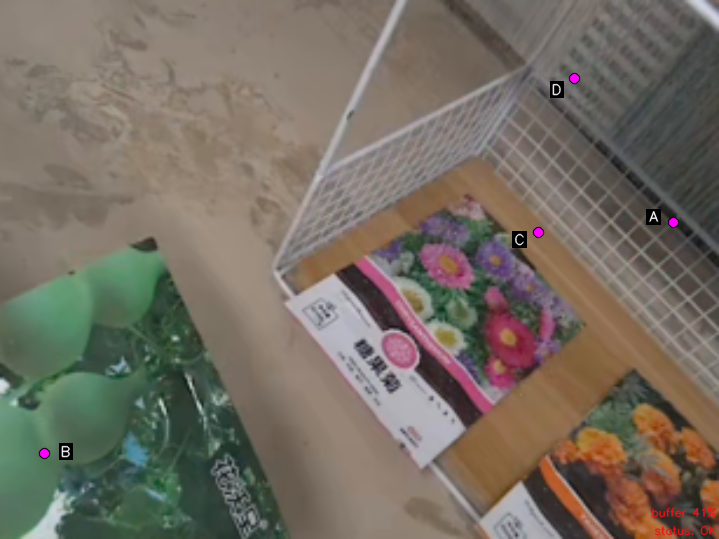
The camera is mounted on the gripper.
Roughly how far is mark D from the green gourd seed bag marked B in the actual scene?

57.1 cm

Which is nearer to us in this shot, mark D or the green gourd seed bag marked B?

the green gourd seed bag marked B

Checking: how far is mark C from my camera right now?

53.5 cm

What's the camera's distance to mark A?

62.4 cm

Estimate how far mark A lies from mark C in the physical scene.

15.3 cm

